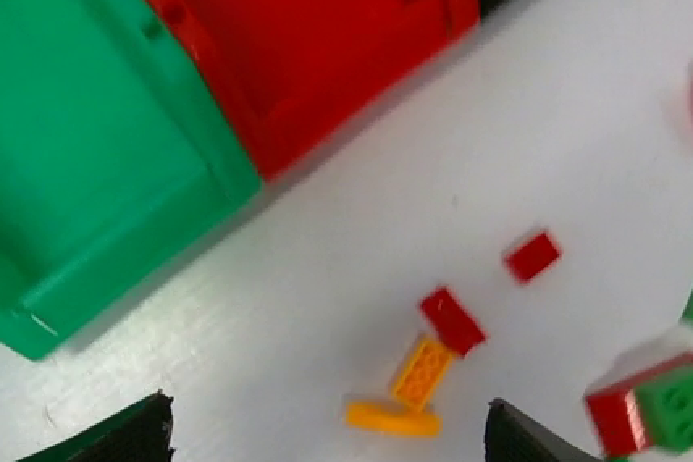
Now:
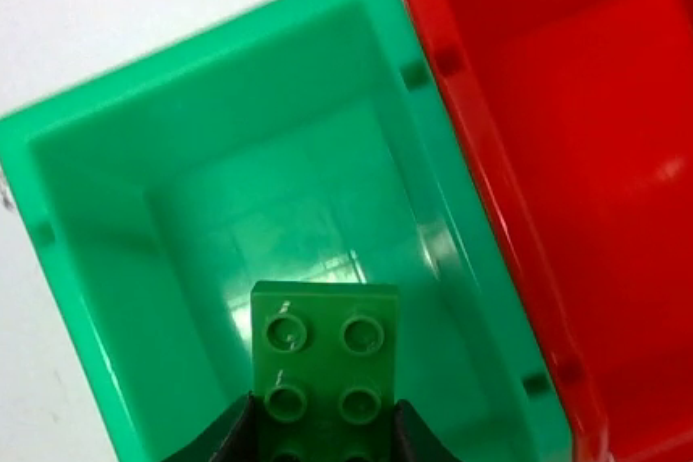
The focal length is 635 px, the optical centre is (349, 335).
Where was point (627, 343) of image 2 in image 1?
[284, 63]
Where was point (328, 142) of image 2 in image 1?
out of view
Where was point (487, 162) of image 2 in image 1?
out of view
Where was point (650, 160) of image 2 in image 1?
out of view
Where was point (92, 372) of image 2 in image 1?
out of view
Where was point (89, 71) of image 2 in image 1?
out of view
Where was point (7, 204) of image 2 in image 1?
out of view
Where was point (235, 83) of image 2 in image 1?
out of view
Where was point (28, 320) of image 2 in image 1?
out of view
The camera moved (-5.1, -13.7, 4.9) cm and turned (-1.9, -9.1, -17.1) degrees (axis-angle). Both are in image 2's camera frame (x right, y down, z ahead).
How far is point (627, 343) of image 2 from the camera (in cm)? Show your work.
Same point in image 1: (284, 63)
Lens distortion: small
Corrected for the turn = (284, 63) rotated by (1.9, 9.1, 17.1) degrees = (471, 44)
Disparity in y = 44 - 343 = -299 px
Pixels from centre = 44 - 335 = -291 px
Depth = (focal length * move down - pixels from centre * move ahead) / disparity = (635 * (-13.7) - (-291) * 4.9) / (-299) = (-8699.5 - (-1425.9)) / (-299) = -7273.6 / (-299) = 24.3 cm
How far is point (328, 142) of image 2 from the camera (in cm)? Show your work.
Same point in image 1: out of view, so can't triangulate
Estimated depth ~ 24.4 cm
